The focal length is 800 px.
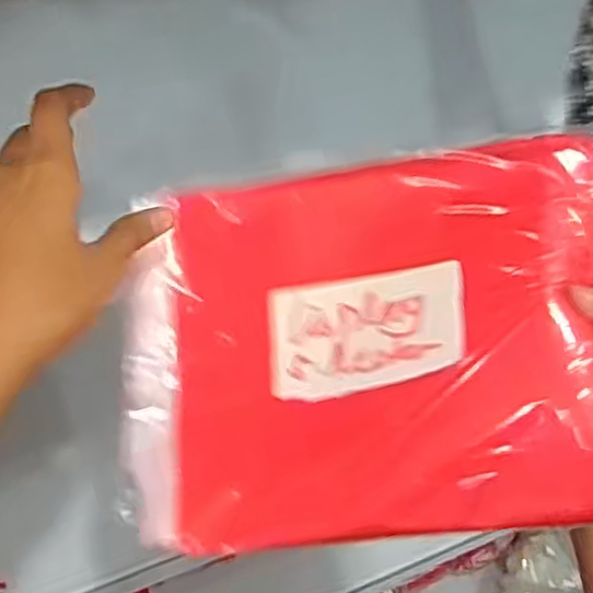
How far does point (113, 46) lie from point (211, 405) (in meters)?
0.317

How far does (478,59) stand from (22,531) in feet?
1.812

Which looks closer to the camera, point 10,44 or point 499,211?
point 499,211

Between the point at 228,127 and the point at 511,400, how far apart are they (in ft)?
0.934

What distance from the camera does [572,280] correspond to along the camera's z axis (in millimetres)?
348

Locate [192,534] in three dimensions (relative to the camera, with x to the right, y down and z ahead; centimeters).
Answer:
(-5.1, 11.8, 39.8)

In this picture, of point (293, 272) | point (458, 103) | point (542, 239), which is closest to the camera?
point (542, 239)

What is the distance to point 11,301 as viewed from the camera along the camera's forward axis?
12.17 inches

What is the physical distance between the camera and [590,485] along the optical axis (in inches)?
13.16

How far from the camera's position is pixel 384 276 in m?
0.387

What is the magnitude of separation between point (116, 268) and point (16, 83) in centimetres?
28.9

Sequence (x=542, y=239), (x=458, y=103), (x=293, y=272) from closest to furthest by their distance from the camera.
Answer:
1. (x=542, y=239)
2. (x=293, y=272)
3. (x=458, y=103)

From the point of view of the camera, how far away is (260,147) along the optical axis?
52.7cm

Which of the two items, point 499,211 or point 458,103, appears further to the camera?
point 458,103

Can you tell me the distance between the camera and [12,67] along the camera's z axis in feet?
1.935

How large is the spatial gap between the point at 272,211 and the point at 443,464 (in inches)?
6.17

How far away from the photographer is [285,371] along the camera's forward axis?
0.403 m

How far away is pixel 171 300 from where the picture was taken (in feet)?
1.408

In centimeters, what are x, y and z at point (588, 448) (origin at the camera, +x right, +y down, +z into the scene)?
(12.5, 6.5, 33.4)

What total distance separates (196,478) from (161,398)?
4.5 centimetres

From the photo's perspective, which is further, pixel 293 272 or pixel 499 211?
pixel 293 272

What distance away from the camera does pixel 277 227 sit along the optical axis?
16.53 inches

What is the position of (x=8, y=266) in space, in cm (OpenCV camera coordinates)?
(-10.9, -1.1, 31.3)
